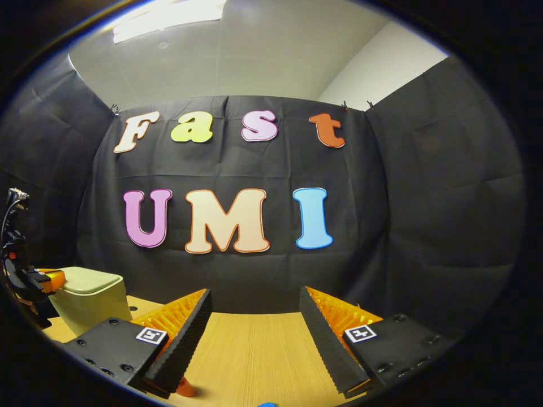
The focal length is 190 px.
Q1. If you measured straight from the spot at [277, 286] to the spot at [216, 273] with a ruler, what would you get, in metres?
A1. 0.268 metres

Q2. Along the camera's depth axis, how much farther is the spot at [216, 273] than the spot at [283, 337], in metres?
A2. 0.207 metres

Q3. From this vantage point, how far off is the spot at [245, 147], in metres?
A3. 0.870 metres

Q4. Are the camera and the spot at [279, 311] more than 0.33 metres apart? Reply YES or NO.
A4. YES

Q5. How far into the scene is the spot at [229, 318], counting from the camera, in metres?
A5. 0.616 metres

